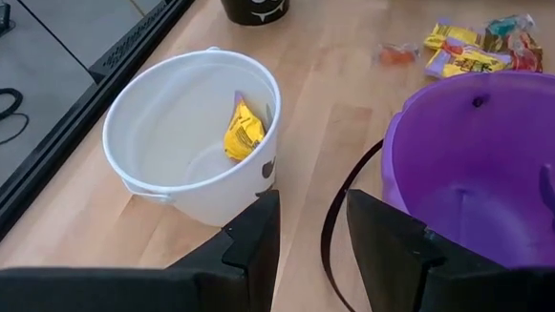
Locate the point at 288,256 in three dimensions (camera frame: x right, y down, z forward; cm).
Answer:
(1.0, 9.5, 29.3)

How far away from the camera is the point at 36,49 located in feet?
6.890

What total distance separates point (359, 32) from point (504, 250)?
1.133 ft

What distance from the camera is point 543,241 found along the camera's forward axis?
0.852 ft

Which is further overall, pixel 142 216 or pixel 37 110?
pixel 37 110

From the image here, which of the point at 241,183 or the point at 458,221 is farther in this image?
the point at 458,221

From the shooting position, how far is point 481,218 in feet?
0.936

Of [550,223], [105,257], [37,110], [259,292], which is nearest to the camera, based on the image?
[259,292]

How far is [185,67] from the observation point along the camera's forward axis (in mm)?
300

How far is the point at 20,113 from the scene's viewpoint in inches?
69.06

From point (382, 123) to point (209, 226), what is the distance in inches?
9.07

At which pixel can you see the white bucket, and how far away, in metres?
[192, 133], 0.340 metres

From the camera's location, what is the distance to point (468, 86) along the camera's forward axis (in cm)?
22.4

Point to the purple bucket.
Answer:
(494, 172)

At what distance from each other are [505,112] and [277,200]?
0.755ft

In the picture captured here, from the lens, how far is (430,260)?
2.35 inches

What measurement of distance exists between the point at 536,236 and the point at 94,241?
423 mm

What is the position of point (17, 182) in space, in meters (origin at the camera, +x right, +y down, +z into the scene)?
(-0.295, 0.030, 0.355)

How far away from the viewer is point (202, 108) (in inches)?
13.02
